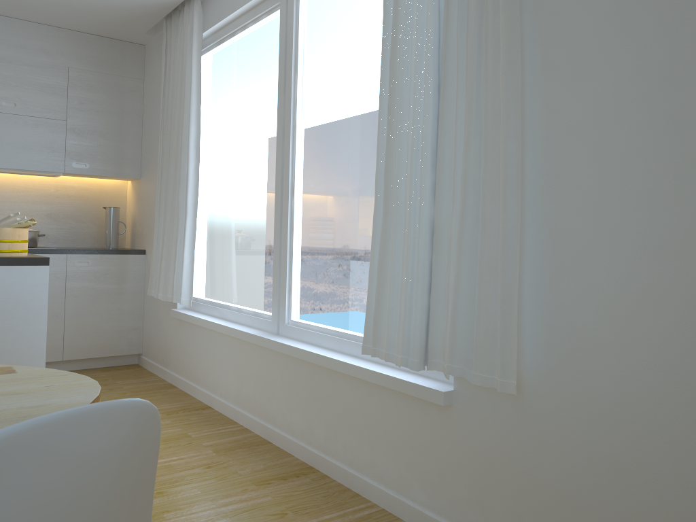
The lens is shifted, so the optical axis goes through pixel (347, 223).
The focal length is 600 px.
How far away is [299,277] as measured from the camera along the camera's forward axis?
3172mm

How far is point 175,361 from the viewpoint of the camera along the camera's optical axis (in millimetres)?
4332

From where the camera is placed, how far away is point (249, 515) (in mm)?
2312

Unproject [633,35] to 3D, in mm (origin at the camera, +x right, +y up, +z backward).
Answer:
(778, 511, -1641)

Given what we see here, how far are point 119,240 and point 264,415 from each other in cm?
284

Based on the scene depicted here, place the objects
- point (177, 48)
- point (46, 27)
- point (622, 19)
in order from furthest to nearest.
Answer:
point (46, 27), point (177, 48), point (622, 19)

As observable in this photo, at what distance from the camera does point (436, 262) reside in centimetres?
210

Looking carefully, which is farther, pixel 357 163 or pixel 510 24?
pixel 357 163

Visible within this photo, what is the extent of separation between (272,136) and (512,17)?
1841 mm

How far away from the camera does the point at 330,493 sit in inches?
99.4

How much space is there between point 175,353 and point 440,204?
2.92m

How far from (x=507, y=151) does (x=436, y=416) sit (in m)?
1.00

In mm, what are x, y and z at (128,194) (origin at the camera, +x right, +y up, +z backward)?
(-1983, 261, -5424)

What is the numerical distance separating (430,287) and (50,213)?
161 inches

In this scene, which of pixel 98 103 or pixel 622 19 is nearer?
pixel 622 19

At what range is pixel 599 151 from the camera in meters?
1.71

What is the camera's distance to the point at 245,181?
12.2ft

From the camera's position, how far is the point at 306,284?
312cm

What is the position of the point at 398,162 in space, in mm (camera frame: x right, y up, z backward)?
(190, 229, -2259)

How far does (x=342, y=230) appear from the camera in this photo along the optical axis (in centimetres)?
287

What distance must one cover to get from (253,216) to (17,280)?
1306mm

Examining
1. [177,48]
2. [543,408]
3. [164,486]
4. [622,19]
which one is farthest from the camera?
[177,48]

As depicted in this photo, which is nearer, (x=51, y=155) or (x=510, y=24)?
(x=510, y=24)
